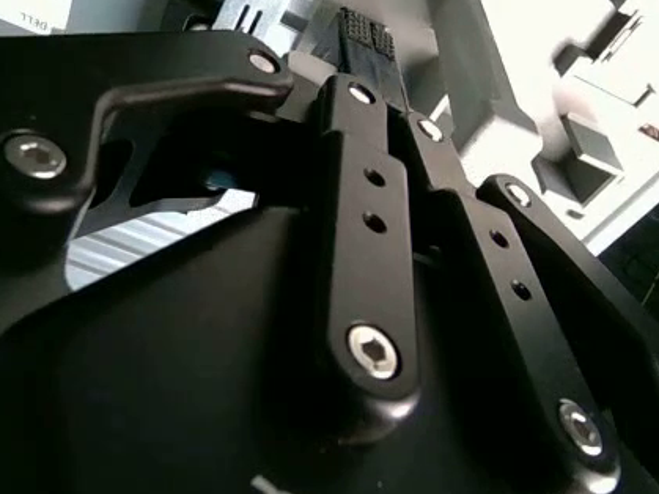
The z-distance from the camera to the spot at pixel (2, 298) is 7.2 centimeters.
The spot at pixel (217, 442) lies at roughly 6.3 centimeters from the camera.
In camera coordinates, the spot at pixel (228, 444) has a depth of 6.3 centimeters.
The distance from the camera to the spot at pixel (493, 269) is 9.7 centimeters.
